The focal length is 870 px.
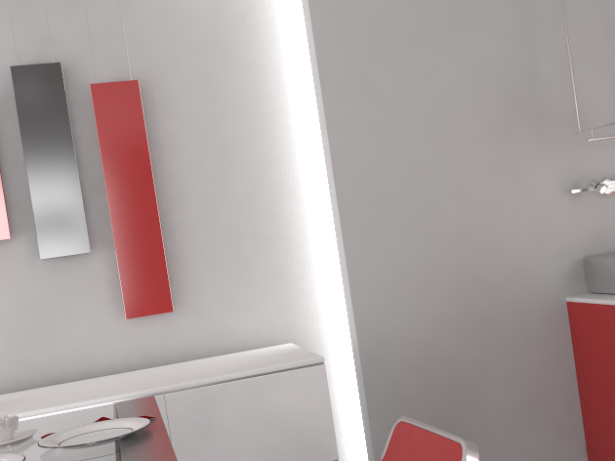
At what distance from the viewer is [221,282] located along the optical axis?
152 inches

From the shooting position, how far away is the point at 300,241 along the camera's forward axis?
395cm

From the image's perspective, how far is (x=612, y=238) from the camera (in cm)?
408

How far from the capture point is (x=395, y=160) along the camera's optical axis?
152 inches

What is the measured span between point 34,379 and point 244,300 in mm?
936

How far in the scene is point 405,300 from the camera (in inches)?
151

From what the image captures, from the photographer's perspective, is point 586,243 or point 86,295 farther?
point 586,243

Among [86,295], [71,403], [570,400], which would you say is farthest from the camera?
[570,400]

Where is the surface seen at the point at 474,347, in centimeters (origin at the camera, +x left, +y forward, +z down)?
(-76, 390, 53)

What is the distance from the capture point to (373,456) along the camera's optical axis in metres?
3.78

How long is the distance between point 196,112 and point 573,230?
5.99ft

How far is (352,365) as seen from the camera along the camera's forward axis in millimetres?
3985

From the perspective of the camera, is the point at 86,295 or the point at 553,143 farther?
the point at 553,143

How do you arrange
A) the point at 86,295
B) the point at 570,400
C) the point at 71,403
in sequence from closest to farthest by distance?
the point at 71,403, the point at 86,295, the point at 570,400

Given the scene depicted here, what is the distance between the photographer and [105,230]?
3766 mm

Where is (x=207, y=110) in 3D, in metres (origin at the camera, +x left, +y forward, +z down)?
(0.44, 3.88, -0.53)

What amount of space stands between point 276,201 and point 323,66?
633 mm

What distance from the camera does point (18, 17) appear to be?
372 cm

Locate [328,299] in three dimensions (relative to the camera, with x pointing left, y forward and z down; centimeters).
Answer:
(-10, 397, 32)

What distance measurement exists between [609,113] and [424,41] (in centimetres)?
99

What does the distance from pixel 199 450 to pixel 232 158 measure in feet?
4.43

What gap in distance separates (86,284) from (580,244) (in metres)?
2.26

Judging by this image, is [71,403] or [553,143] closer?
[71,403]
